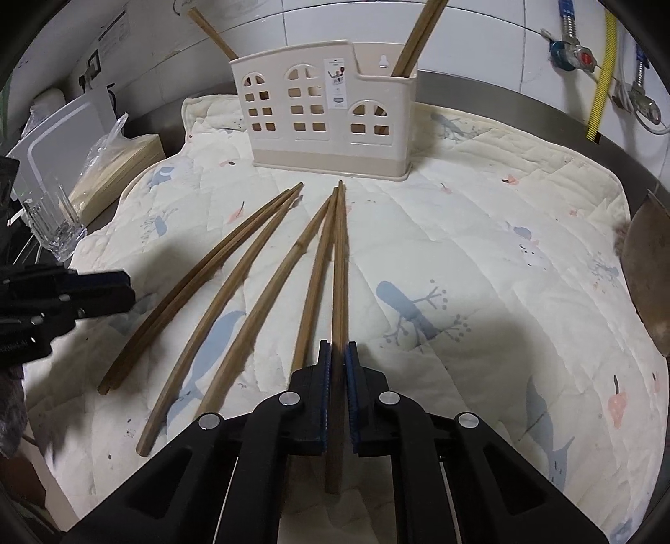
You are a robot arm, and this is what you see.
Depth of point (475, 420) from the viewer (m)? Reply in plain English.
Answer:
In this image, the depth of point (475, 420) is roughly 0.064 m.
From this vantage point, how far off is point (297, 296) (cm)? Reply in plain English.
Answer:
The distance from the camera to point (297, 296) is 15.6 cm.
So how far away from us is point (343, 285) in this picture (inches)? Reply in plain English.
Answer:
The camera is separated from point (343, 285) by 6.2 in.
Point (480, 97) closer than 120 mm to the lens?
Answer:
no
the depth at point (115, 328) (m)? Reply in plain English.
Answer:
The depth of point (115, 328) is 0.147 m.
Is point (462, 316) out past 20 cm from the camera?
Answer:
no
